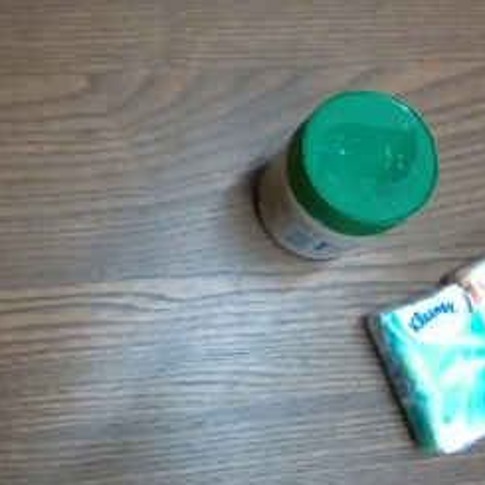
**Is the width of the green cap seen at x=365, y=151 too great for fingers that open to 53 millimetres? (yes/no)**
Yes

**Camera directions only: what left/right, up/down and forward/back move takes the teal packet seen at x=434, y=341 to the green cap seen at x=365, y=151?**
Left 46 millimetres, up 95 millimetres, back 36 millimetres

